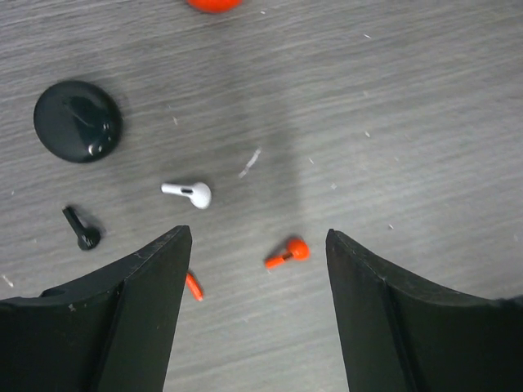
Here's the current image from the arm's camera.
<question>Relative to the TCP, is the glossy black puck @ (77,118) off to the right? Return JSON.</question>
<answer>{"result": false}</answer>
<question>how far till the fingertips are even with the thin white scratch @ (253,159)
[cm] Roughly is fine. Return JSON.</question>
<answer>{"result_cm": 8}</answer>
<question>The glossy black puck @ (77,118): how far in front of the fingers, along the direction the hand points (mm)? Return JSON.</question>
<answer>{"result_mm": 69}</answer>
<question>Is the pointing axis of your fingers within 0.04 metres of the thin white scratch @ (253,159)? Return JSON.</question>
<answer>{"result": true}</answer>
